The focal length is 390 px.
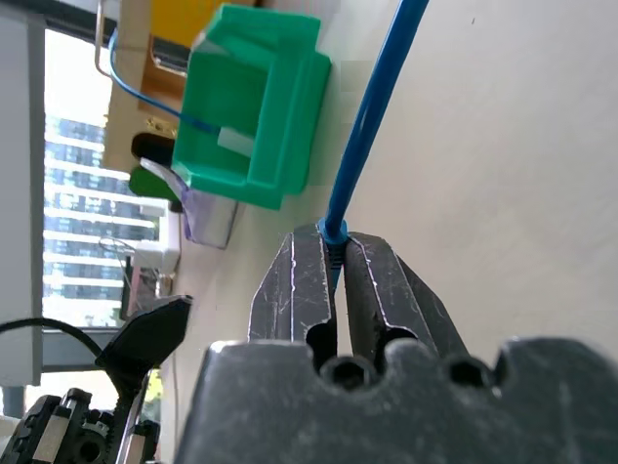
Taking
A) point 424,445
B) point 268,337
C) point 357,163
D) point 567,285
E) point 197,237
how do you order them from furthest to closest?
point 197,237 > point 567,285 > point 357,163 > point 268,337 > point 424,445

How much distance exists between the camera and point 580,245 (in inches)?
4.21

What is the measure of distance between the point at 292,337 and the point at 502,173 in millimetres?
106

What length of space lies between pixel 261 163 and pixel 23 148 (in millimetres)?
716

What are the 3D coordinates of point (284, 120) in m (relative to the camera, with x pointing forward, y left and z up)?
(0.248, 0.016, 0.072)

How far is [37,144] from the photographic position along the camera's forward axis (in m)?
0.742

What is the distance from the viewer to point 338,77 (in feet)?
0.819

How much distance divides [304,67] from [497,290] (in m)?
0.184

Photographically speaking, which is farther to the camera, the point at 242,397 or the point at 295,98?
the point at 295,98

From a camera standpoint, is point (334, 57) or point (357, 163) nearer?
point (357, 163)

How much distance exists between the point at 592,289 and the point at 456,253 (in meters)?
0.049

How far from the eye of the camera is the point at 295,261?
0.078 m

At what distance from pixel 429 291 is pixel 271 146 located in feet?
0.641

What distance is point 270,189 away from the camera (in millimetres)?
253

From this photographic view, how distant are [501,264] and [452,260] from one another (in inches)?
0.86

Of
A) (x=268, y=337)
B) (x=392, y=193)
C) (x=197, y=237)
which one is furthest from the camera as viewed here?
(x=197, y=237)

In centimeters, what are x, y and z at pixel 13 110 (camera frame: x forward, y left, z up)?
(70.4, 55.0, 22.5)

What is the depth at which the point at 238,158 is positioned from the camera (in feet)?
1.180

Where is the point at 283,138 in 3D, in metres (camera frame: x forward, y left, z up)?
(0.250, 0.016, 0.061)

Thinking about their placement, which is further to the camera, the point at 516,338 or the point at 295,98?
the point at 295,98

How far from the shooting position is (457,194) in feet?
0.491

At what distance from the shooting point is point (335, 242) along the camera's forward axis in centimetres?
9.3

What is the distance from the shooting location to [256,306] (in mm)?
69
